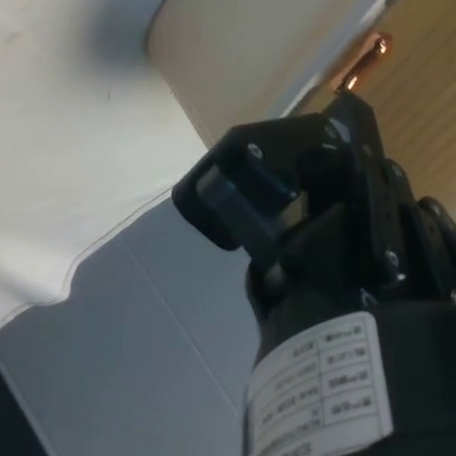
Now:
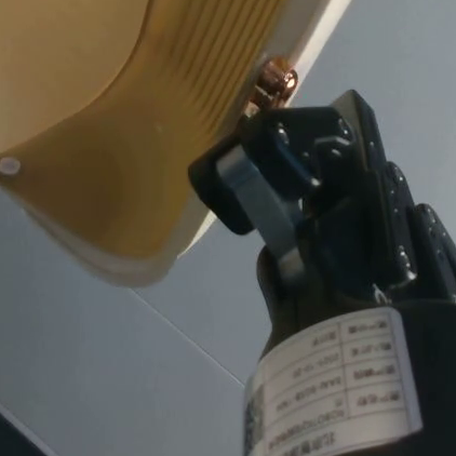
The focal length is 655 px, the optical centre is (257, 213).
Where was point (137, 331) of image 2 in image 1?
[185, 379]
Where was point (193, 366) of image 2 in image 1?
[226, 427]
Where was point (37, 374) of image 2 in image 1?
[79, 395]
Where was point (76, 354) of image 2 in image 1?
[121, 386]
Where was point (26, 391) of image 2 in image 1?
[63, 409]
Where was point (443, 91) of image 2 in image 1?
out of view
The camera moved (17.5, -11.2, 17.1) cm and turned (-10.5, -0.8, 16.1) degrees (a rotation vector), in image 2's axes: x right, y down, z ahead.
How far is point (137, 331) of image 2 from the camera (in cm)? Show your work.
In image 1: (185, 379)
Lens distortion: small
Without the rotation = (185, 379) rotated by (10.5, 0.8, -16.1) degrees = (227, 269)
Shift in x = 227 - 137 = 90 px
Pixels from centre = 227 - 257 = -30 px
Depth = (focal length · move right - pixels from centre · move ahead) / shift = (655 · 17.5 - (-30) · 17.1) / 90 = (11462.5 - (-513)) / 90 = 11975.5 / 90 = 133.1 cm
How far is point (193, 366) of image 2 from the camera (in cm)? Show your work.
In image 1: (226, 427)
Lens distortion: small
Without the rotation = (226, 427) rotated by (10.5, 0.8, -16.1) degrees = (278, 301)
Shift in x = 278 - 193 = 85 px
Pixels from centre = 278 - 257 = 21 px
Depth = (focal length · move right - pixels from centre · move ahead) / shift = (655 · 17.5 - 21 · 17.1) / 85 = (11462.5 - 359.1) / 85 = 11103.4 / 85 = 130.6 cm
